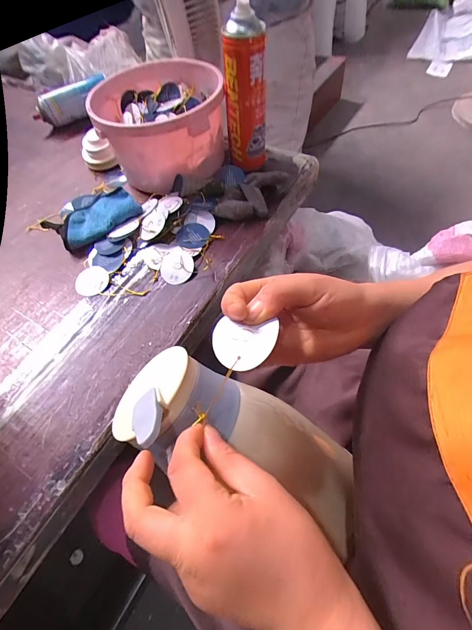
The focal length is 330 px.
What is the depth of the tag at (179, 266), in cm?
48.9
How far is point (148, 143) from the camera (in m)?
0.51
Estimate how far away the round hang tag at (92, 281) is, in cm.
49.0
